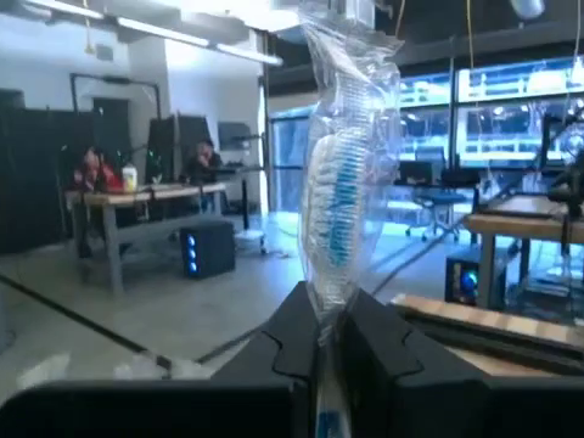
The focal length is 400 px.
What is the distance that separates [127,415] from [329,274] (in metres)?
0.05

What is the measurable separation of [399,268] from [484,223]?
1.91 metres

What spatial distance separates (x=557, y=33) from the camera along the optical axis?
3556 millimetres

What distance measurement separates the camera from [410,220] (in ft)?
14.88

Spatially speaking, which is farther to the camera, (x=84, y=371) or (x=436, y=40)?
(x=436, y=40)

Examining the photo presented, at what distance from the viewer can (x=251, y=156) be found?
15.271 feet

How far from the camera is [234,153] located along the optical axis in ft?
14.44

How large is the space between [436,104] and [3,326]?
14.517ft

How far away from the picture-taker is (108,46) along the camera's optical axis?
4608mm

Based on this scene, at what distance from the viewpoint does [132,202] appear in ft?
10.33

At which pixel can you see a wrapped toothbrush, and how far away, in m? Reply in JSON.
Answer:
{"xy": [343, 183], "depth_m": 0.082}

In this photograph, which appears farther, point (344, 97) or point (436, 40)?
point (436, 40)

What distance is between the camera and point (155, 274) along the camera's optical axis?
380.7cm

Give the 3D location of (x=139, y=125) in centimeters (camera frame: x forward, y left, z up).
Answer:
(473.0, 183.8, 112.1)

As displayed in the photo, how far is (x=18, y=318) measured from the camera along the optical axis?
2884 millimetres

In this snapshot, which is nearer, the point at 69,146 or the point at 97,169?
the point at 97,169

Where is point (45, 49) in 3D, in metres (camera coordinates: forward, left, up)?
(4.153, 2.620, 1.806)

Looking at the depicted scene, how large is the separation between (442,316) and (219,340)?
78.60 inches
